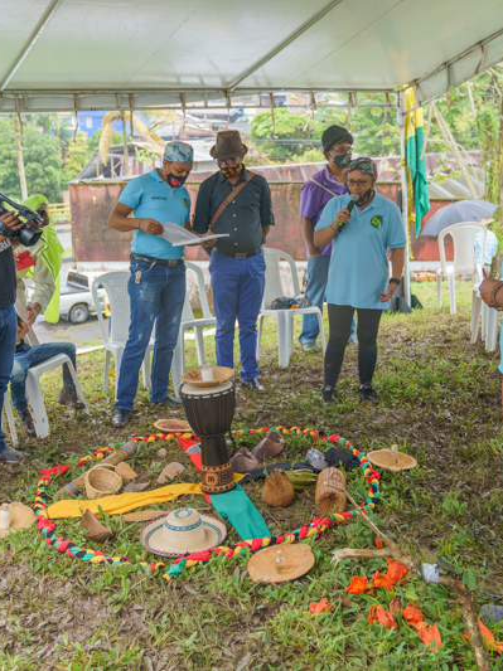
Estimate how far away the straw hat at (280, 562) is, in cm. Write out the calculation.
Edge pixels: (247, 569), (314, 556)
Actual size ≈ 30.6 cm
Apparent size = √((314 - 247)² + (569 - 556)²) = 68 px
Focal length ≈ 640 px
Distance from the camera = focal length · actual size / apparent size = 640 · 30.6 / 68 = 288.0 cm
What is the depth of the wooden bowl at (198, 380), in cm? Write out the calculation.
Edge pixels: (181, 380), (234, 373)
Actual size ≈ 30.6 cm
Apparent size = √((234 - 181)² + (380 - 373)²) = 53 px
Distance from the camera = focal length · actual size / apparent size = 640 · 30.6 / 53 = 369.5 cm
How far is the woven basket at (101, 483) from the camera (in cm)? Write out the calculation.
Edge pixels: (84, 483), (122, 483)
Actual size ≈ 22.4 cm
Apparent size = 122 - 84 = 38 px
Distance from the camera = focal length · actual size / apparent size = 640 · 22.4 / 38 = 377.3 cm
